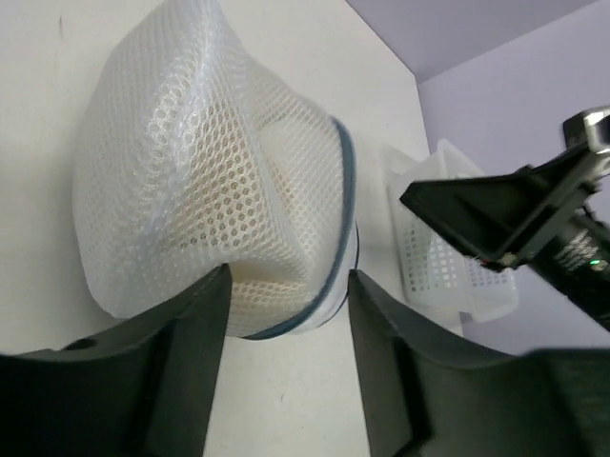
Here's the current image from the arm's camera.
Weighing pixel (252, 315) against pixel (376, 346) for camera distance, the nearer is pixel (376, 346).
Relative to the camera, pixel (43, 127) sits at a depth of 0.223 meters.
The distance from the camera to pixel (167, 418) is 0.084 meters.
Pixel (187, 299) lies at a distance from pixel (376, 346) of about 0.054 meters.
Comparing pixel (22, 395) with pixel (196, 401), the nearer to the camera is pixel (22, 395).
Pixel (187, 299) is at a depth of 0.106 meters.
